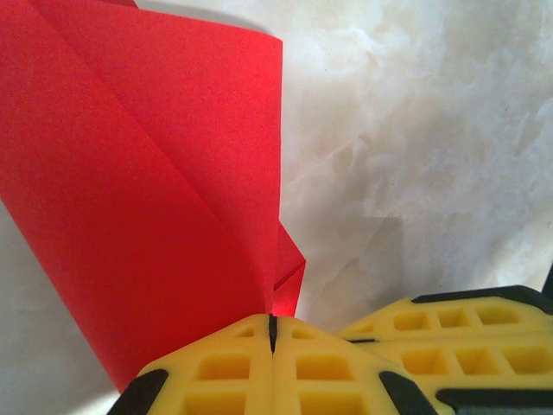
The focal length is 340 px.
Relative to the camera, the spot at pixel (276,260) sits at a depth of 4.1 inches.
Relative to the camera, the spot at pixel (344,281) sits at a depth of 4.9 inches.
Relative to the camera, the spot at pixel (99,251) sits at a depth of 3.0 inches.
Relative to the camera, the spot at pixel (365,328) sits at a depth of 4.2 inches.
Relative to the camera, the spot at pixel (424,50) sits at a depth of 4.8 inches.
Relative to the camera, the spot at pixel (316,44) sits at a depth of 3.9 inches.
